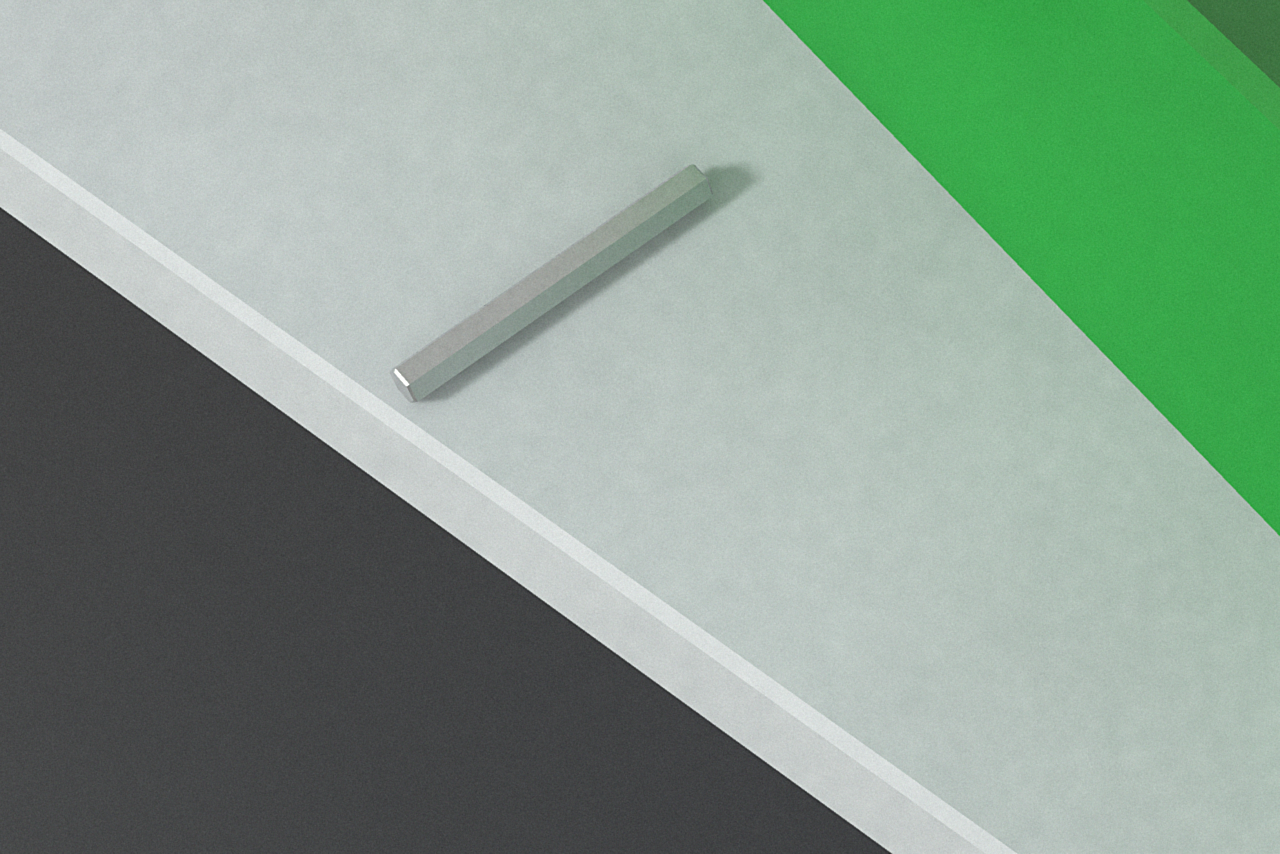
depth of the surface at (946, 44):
34.8 cm
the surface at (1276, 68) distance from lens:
38.2 cm
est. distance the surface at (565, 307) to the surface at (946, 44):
6.9 cm
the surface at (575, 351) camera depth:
36.2 cm
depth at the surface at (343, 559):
113.5 cm
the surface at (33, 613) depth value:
112.2 cm
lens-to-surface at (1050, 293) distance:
36.5 cm
